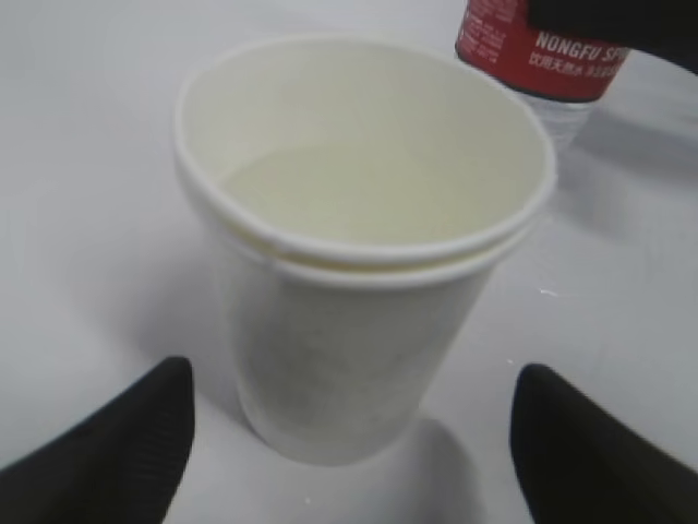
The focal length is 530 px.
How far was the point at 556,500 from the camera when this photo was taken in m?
0.089

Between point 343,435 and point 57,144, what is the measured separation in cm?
17.3

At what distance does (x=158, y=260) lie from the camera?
0.585 feet

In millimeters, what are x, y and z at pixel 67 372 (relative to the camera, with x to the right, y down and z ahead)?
(-75, 34, 144)

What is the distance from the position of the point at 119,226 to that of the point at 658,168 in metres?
0.245

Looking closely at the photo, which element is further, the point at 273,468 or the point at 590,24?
the point at 590,24

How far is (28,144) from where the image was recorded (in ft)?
0.714

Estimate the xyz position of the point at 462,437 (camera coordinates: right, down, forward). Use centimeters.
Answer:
(3.0, 5.1, 14.3)

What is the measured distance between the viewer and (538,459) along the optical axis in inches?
3.80

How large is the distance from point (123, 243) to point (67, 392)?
0.057m

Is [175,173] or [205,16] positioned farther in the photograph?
[205,16]

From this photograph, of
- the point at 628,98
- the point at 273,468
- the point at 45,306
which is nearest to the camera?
the point at 273,468

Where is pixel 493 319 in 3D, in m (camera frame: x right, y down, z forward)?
(0.047, 0.024, 0.175)

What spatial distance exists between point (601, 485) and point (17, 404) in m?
0.133

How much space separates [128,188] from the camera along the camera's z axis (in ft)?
0.672

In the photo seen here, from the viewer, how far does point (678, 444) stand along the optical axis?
14.9cm

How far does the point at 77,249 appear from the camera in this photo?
0.585ft

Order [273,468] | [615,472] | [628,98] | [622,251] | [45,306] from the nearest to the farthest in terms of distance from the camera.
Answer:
[615,472]
[273,468]
[45,306]
[622,251]
[628,98]

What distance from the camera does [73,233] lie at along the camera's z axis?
0.602 ft

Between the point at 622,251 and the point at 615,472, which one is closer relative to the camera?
the point at 615,472

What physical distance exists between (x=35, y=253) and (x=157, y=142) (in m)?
0.074

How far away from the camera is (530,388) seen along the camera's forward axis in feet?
0.335

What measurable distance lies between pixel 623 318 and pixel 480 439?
0.075 metres
